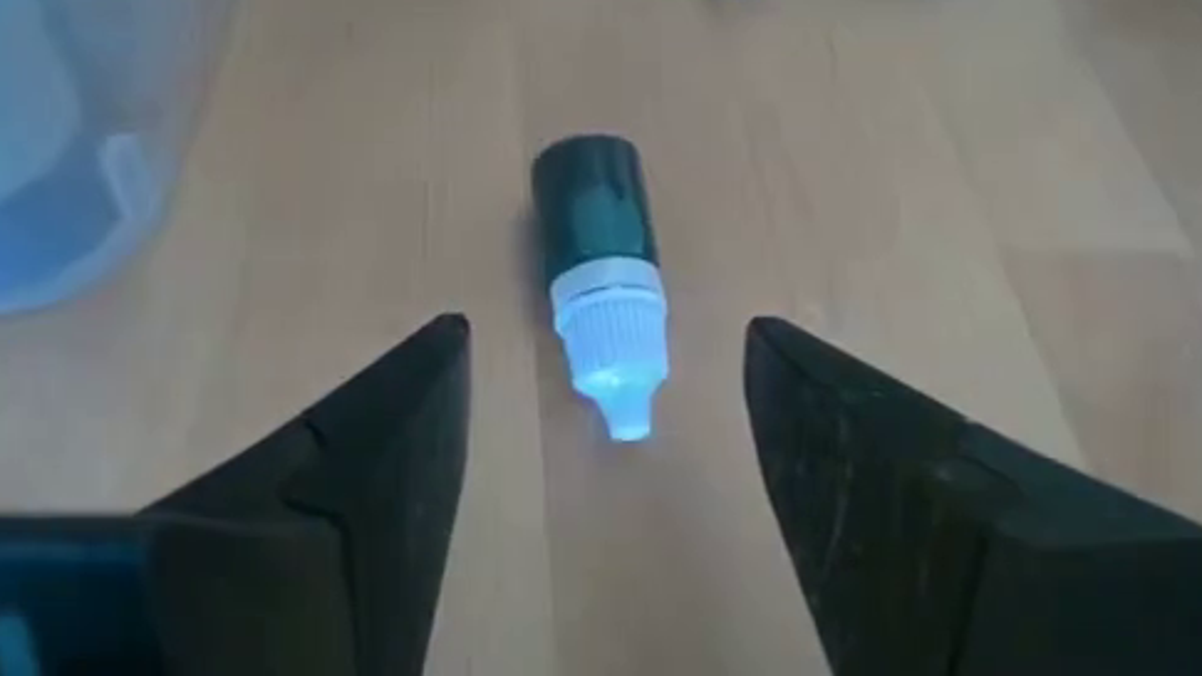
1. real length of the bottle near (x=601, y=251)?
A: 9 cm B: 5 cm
B
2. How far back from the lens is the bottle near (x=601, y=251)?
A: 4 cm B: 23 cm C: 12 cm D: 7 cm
C
